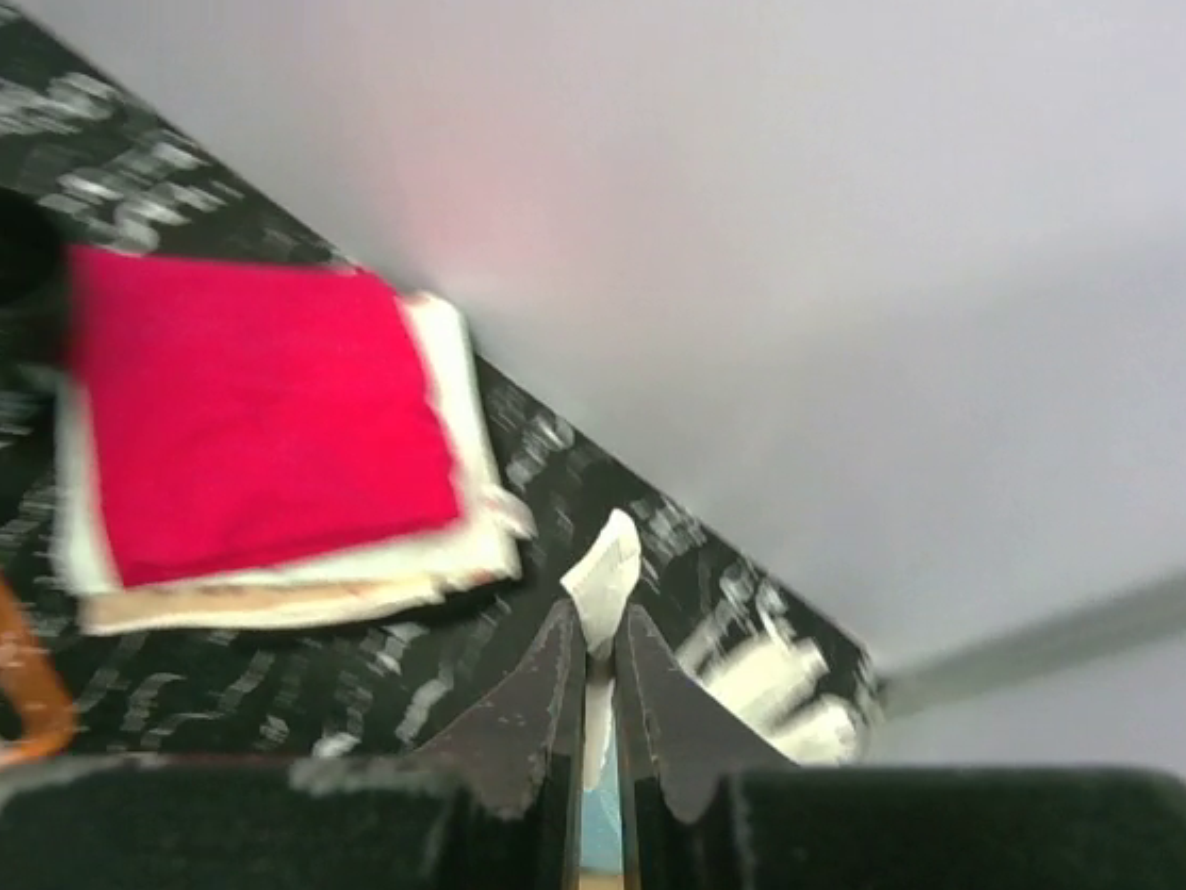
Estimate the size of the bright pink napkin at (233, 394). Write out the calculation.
True size: about 22.0 cm
Endpoints: (92, 423), (418, 357)
Size in pixels = sqrt((418 - 92)^2 + (423 - 357)^2) = 333 px
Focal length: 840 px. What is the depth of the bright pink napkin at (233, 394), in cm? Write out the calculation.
Depth = focal length * true size / size in pixels = 840 * 22.0 / 333 = 55.5 cm
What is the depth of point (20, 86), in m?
0.62
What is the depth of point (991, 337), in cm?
53.6
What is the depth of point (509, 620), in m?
0.64
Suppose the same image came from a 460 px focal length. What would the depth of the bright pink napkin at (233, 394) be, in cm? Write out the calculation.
Depth = focal length * true size / size in pixels = 460 * 22.0 / 333 = 30.4 cm
